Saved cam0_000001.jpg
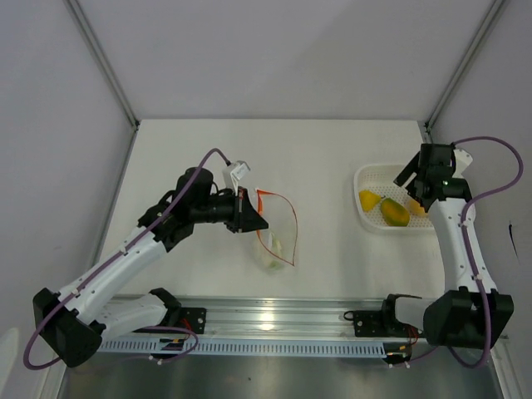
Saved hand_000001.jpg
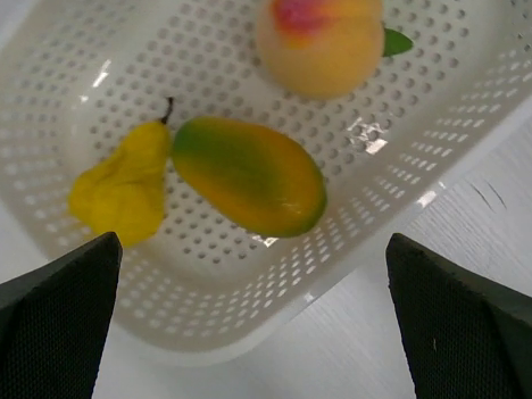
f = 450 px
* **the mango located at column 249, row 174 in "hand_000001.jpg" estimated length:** 10.8cm.
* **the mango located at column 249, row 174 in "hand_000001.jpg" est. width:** 6.1cm.
